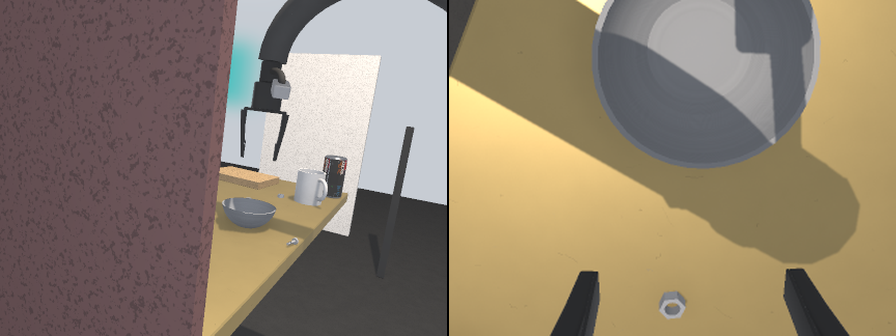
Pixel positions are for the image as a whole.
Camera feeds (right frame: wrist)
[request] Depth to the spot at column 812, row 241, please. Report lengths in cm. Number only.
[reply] 31.4
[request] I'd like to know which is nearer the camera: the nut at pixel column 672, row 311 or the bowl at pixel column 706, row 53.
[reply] bowl
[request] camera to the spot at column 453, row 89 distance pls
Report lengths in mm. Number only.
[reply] 262
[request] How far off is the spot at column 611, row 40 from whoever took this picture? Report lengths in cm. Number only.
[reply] 22.8
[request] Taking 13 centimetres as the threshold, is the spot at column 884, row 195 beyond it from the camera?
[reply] yes
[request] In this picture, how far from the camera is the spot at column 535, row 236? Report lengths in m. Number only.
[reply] 0.304
